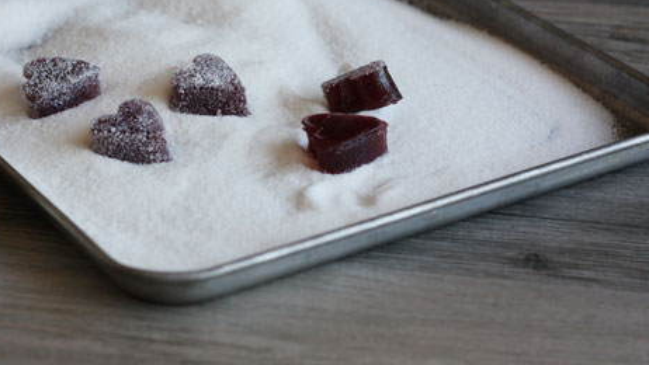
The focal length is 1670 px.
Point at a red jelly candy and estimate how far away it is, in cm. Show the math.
Position in the image: (344, 141)
Endpoints: (308, 138), (385, 141)
Span in pixels = sqrt((385 - 308)^2 + (141 - 138)^2) = 77 px
Real span ≈ 2.3 cm
Distance from the camera = focal length * real span / span in pixels = 1670 * 2.3 / 77 = 49.9 cm
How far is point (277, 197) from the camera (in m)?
0.473
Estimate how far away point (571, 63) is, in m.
0.548
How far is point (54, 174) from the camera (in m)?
0.481
